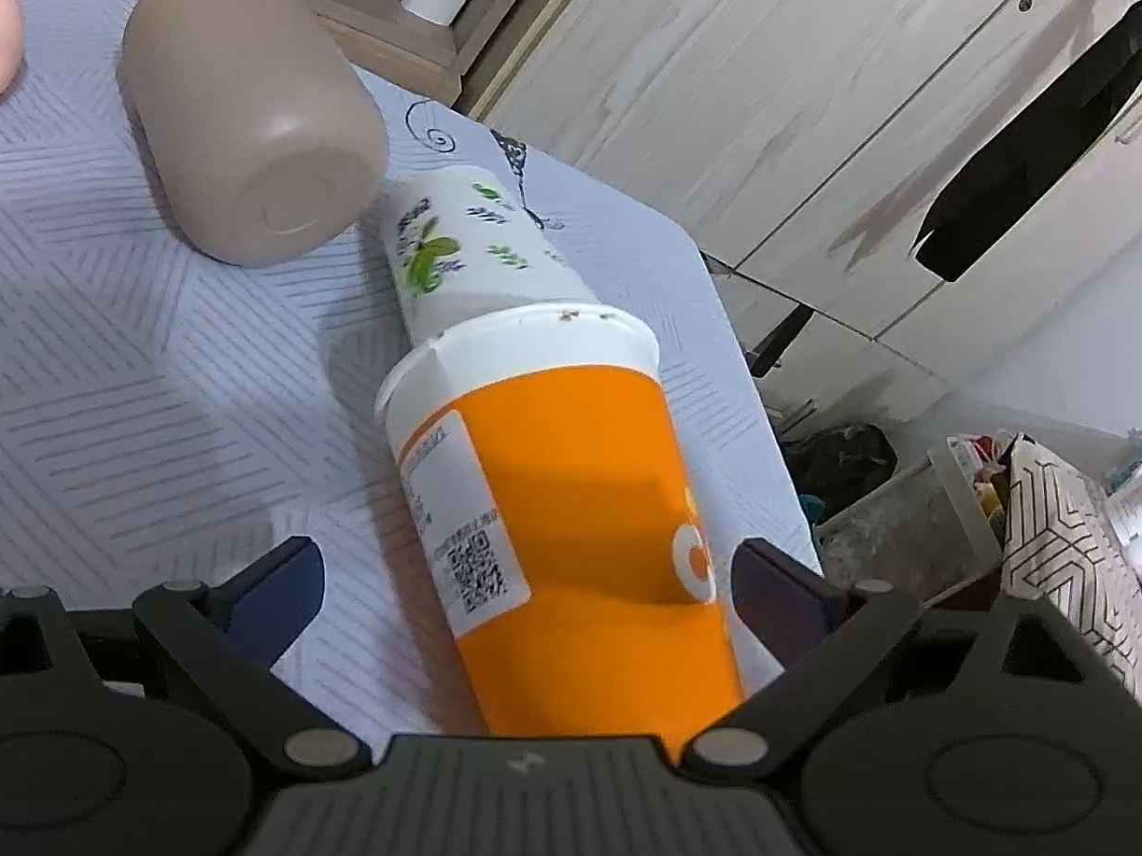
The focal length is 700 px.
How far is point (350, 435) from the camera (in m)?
0.213
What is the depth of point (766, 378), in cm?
104.8
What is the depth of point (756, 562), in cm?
13.1
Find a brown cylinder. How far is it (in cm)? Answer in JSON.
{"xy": [260, 124], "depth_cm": 17.7}
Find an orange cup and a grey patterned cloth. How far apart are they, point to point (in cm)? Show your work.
Orange cup: at (530, 428), depth ≈ 15.9 cm
Grey patterned cloth: at (11, 382), depth ≈ 15.2 cm
Offset in the image plane ≈ 14.1 cm
Depth offset = 15.9 − 15.2 = 0.7 cm
Straight-line distance = √(offset in the image plane² + depth offset²) = √(14.1² + 0.7²) = 14.1 cm
